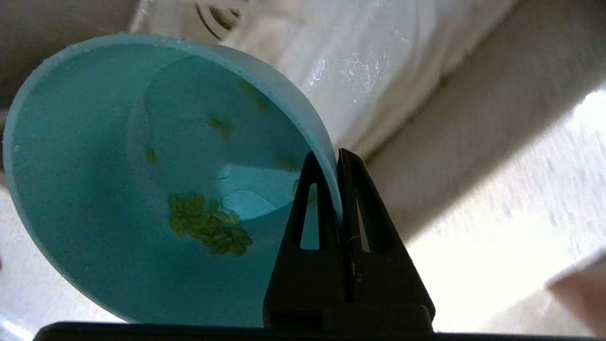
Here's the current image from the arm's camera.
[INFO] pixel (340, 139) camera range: 414 millimeters
